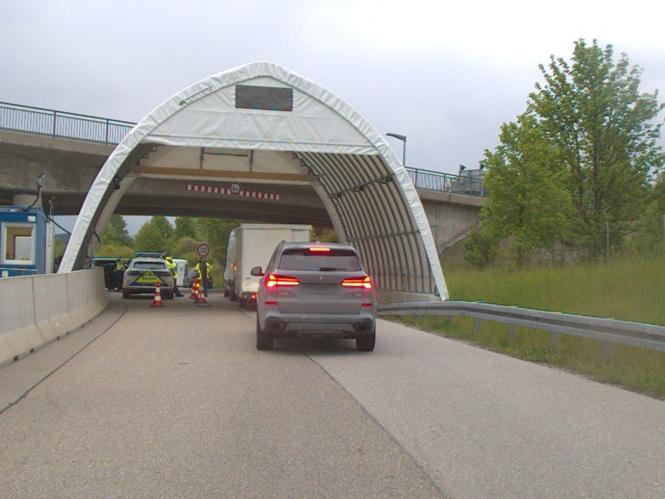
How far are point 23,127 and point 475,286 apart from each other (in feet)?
74.3

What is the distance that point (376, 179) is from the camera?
95.4 ft

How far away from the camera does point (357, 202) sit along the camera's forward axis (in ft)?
108

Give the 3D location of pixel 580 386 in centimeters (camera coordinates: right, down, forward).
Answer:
(297, 157, 1091)

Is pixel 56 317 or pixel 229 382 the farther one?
pixel 56 317

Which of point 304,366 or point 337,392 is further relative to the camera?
point 304,366

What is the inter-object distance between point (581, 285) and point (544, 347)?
5.36 meters

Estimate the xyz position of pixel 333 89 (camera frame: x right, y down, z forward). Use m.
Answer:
(0.02, -4.28, 25.55)

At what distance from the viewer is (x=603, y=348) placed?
1324 cm

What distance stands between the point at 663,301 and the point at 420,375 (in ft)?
22.7

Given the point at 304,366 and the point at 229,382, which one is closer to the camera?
the point at 229,382

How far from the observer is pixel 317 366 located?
1280cm

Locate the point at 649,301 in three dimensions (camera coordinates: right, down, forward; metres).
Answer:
(5.92, 0.92, 16.93)

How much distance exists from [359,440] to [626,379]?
5.11 m

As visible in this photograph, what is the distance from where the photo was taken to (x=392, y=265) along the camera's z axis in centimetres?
3109

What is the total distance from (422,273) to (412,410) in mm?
19125

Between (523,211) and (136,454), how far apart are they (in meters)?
31.2

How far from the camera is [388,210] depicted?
2969cm

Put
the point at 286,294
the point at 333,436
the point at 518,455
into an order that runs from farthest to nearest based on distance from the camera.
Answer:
the point at 286,294
the point at 333,436
the point at 518,455

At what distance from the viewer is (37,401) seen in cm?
956

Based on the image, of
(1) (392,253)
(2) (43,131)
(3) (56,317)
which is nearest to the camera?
(3) (56,317)

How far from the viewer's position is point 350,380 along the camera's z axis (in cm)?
1136

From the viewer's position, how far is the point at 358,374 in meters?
11.9
